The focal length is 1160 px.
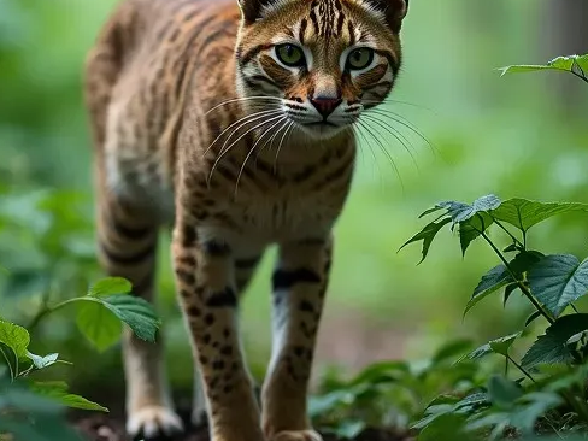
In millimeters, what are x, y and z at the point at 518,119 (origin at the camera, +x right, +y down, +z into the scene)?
(2366, -1071, 12572)

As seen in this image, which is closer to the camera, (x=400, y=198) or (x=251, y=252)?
(x=251, y=252)

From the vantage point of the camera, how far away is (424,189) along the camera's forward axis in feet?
38.8

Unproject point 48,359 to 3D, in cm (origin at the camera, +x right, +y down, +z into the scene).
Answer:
(-74, 42, 345)

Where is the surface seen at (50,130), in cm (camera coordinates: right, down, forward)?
(-214, -79, 1003)

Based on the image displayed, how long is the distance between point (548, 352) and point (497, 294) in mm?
4551

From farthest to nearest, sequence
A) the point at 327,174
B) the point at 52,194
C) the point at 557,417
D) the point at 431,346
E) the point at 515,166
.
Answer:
the point at 515,166 → the point at 431,346 → the point at 52,194 → the point at 327,174 → the point at 557,417

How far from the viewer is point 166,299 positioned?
22.1 ft

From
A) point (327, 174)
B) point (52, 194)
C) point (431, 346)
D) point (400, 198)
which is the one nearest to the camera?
point (327, 174)

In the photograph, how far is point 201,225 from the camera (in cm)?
484

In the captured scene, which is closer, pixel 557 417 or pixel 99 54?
pixel 557 417

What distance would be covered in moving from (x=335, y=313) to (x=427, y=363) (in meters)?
4.75

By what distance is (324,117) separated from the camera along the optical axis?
4.33 meters

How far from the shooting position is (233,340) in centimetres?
480

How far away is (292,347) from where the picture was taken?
483 centimetres

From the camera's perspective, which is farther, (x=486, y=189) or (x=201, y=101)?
(x=486, y=189)

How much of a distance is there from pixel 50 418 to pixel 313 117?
1980 millimetres

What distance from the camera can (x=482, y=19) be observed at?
2439cm

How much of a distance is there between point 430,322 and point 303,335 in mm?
3661

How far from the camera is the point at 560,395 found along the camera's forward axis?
3099mm

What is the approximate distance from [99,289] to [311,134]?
1.11 meters

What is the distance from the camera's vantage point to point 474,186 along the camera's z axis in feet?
33.8

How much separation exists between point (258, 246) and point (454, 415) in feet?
5.66
